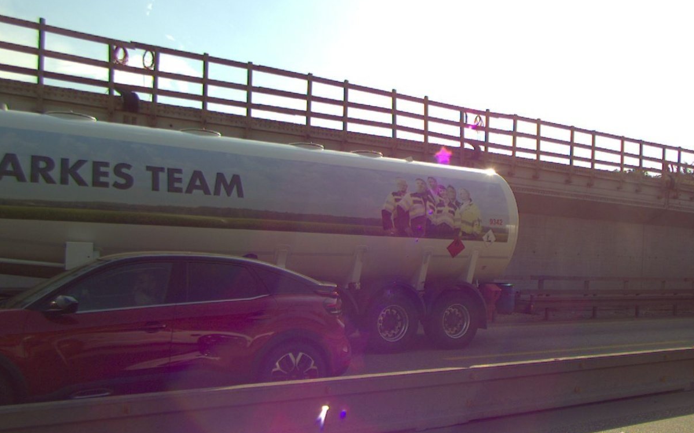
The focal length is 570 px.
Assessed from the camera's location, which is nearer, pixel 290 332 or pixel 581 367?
pixel 290 332

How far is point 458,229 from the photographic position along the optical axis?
33.6 feet

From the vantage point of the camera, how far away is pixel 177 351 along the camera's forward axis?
5217mm

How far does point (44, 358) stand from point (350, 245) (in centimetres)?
531

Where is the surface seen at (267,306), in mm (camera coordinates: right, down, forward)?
(-768, 846, 5617)

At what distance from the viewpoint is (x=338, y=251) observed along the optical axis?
30.6 ft

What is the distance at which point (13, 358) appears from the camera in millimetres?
4688

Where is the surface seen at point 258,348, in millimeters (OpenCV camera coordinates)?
(-845, 1227, 5516)

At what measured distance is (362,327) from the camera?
6.03 meters

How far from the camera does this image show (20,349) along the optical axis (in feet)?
15.9

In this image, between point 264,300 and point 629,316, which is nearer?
point 264,300

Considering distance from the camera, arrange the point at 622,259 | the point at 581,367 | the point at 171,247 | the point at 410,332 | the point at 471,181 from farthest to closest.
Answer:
1. the point at 622,259
2. the point at 471,181
3. the point at 410,332
4. the point at 171,247
5. the point at 581,367

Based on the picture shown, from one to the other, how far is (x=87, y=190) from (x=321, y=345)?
4001mm

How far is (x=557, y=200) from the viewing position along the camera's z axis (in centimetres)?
2047

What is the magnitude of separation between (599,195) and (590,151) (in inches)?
67.5

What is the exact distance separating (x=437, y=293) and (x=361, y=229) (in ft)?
5.98

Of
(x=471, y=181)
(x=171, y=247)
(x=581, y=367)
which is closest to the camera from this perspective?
(x=581, y=367)

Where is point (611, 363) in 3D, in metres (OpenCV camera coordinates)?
(3.08, 1.64, 6.27)

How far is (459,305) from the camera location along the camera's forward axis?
33.0 feet

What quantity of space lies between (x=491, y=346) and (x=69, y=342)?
6.91 metres

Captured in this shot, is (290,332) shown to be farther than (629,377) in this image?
No

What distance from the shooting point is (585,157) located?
20.5 m

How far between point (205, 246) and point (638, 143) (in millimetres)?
19197
